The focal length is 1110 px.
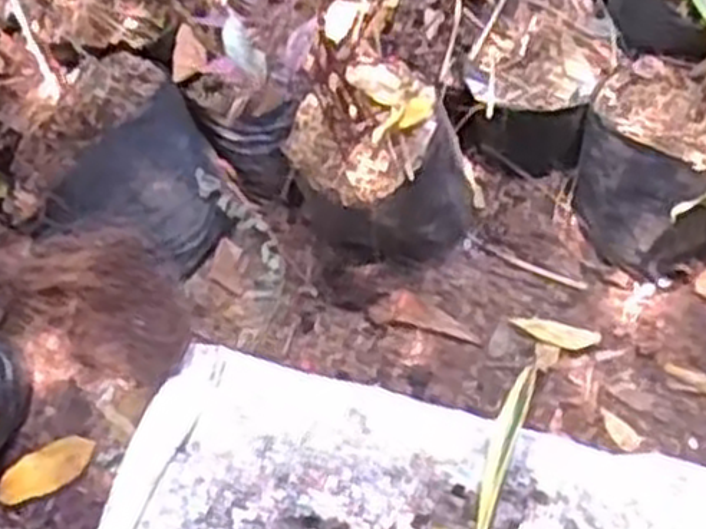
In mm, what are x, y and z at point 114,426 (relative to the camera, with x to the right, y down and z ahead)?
(-170, 116, 802)

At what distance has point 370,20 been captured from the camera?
0.762 metres

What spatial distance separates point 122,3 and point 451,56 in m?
0.236

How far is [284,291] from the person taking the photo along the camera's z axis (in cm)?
80.9

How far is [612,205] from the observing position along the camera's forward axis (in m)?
0.733

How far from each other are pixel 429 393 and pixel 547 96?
8.73 inches

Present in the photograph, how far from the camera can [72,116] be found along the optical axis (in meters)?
0.784

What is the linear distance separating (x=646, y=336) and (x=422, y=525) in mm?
203

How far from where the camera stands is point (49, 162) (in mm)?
779

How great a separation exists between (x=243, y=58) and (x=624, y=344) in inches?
14.99

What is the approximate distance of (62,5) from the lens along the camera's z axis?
0.805 metres

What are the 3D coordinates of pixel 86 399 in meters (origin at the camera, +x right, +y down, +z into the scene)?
(-0.189, 0.096, 0.804)

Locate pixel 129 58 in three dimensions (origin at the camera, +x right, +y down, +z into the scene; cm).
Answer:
(-15.3, -14.2, 77.4)

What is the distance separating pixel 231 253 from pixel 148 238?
0.065m

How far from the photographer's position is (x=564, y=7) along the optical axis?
76.2 centimetres

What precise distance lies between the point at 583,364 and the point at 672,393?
2.52 inches

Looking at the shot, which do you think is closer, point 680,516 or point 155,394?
point 680,516

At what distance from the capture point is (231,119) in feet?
2.553

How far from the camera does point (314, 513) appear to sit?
0.745 meters
